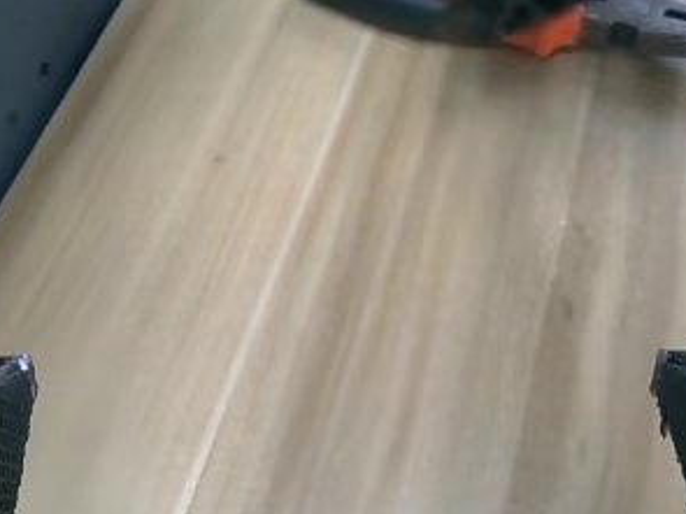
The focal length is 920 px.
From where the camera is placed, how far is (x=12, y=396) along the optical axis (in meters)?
0.094

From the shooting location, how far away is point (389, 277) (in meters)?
0.277

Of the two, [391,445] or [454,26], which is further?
[454,26]

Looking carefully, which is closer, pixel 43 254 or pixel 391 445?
pixel 391 445

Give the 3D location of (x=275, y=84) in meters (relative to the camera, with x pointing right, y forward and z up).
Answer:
(-0.024, 0.322, 0.060)

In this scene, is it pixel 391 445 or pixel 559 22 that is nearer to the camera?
pixel 391 445

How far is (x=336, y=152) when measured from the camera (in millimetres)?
304

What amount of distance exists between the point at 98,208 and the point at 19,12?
6.8cm

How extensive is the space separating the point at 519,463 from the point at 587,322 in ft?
0.158

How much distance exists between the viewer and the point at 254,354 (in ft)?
0.866

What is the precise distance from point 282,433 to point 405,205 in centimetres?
8.4

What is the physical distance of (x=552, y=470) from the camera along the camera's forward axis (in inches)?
9.55

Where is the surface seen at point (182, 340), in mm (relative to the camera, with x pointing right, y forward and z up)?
(-47, 267, -25)

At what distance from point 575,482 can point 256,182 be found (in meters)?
0.134

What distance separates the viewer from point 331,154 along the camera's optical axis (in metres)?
0.304

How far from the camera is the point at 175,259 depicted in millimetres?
283

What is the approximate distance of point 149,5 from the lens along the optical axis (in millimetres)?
348

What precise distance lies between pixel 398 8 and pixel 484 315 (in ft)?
0.400

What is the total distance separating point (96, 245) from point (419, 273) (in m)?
0.102

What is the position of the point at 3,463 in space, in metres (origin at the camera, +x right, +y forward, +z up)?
(-0.034, 0.090, -0.021)

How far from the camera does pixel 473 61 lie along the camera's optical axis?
1.064 feet
